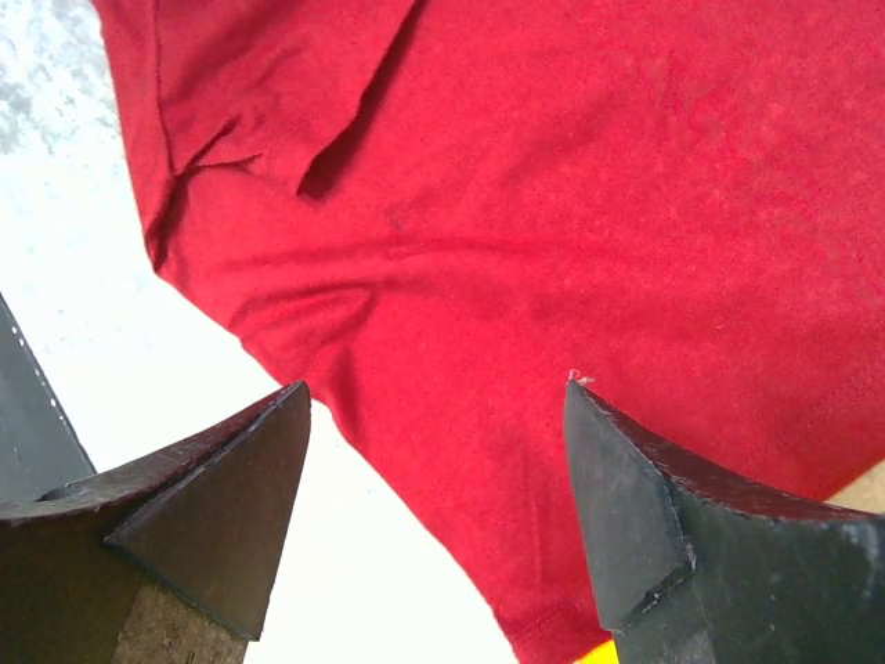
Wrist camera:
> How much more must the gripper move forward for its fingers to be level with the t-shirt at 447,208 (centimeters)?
About 12.2 cm.
